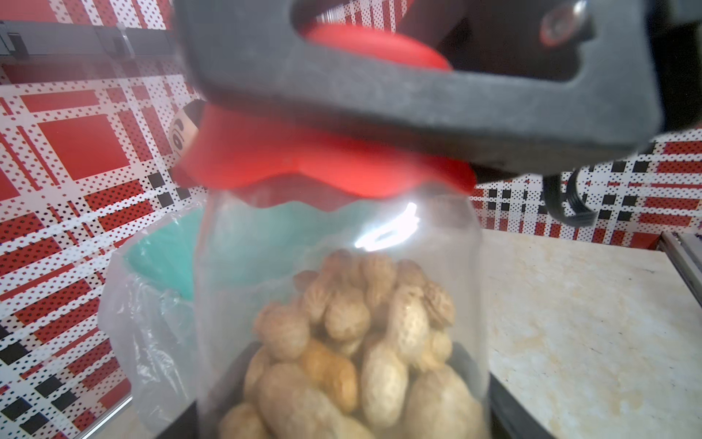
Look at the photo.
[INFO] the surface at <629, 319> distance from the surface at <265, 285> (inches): 20.9
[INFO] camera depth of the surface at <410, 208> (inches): 2.4
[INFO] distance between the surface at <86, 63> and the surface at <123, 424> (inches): 18.8
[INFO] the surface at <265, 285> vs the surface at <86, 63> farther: surface at <86, 63>
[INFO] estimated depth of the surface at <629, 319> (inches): 14.1
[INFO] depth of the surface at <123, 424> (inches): 14.0
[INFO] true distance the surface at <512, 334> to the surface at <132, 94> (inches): 26.4
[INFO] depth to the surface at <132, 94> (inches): 14.9
